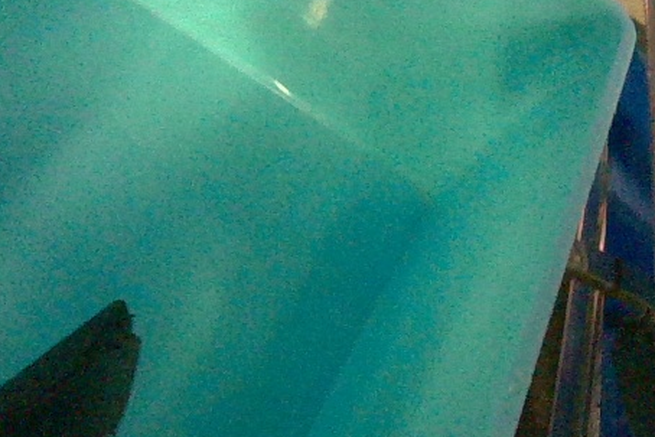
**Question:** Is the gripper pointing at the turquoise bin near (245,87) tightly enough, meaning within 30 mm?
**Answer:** No.

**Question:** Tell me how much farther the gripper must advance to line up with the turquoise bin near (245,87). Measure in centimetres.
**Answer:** 14.1 cm.

